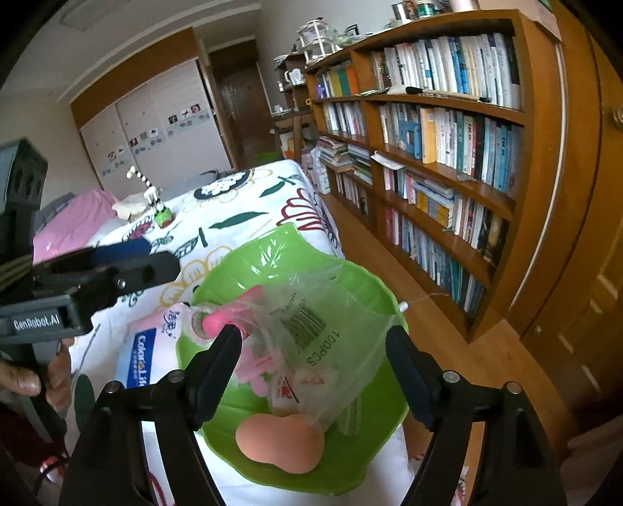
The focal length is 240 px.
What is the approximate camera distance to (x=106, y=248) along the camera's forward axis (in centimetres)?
14.4

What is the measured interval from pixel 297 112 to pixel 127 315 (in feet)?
6.69

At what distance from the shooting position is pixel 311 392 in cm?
13.1

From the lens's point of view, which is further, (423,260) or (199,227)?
(423,260)

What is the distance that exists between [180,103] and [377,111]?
10.502ft

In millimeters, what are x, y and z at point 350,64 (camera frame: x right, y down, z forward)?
(205, -1070, 945)

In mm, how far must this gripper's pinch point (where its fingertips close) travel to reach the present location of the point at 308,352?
28

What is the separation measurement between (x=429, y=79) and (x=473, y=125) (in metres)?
0.23

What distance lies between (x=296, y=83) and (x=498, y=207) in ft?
6.60

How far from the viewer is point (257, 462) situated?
106 millimetres

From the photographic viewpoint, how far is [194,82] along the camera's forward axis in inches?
94.44

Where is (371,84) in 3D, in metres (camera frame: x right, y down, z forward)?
(0.263, -0.796, 0.823)

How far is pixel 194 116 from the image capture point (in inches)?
107.03

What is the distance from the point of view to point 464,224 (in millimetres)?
729

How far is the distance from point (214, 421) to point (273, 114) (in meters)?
2.75

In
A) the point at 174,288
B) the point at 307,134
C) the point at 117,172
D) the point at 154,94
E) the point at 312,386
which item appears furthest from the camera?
the point at 117,172

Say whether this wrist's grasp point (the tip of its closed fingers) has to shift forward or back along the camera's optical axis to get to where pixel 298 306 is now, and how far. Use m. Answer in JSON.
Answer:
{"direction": "forward", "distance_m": 0.041}

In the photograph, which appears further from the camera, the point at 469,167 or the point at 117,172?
the point at 117,172

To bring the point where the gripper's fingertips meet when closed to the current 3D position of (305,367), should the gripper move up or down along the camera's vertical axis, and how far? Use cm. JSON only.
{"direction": "down", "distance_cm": 2.9}

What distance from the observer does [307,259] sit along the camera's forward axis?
0.789ft

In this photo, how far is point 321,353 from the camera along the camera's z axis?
147 millimetres

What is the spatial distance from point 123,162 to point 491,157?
4316 mm

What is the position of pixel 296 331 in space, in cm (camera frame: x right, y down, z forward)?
(-1.1, 4.5, 15.7)

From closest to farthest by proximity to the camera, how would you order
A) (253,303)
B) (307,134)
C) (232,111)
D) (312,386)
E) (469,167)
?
(312,386) < (253,303) < (469,167) < (307,134) < (232,111)

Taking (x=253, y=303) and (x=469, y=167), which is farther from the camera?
(x=469, y=167)

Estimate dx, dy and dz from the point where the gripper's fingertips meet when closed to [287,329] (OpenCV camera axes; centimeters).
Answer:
(-1.8, 0.8, 2.9)

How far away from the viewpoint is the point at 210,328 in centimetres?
17.2
